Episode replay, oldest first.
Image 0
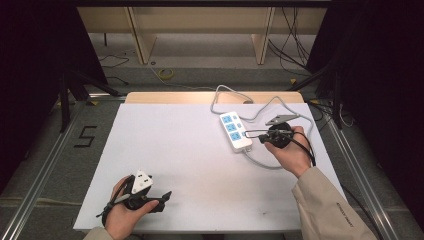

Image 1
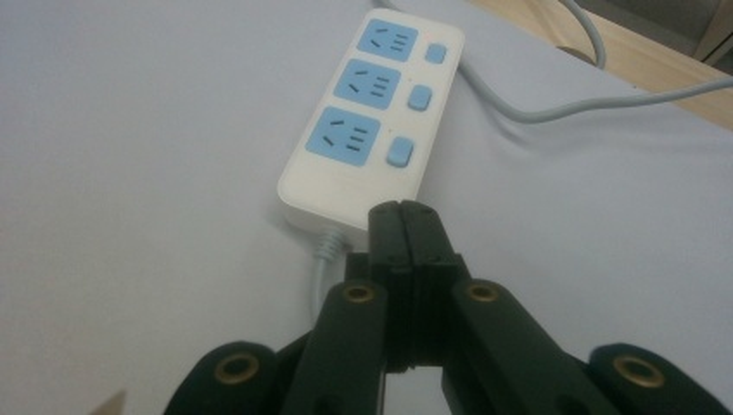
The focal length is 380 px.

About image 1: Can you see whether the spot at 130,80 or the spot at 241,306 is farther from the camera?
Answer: the spot at 130,80
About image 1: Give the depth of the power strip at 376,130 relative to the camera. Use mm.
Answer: 213 mm
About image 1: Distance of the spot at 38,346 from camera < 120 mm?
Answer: no
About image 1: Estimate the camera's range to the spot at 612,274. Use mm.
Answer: 214 mm
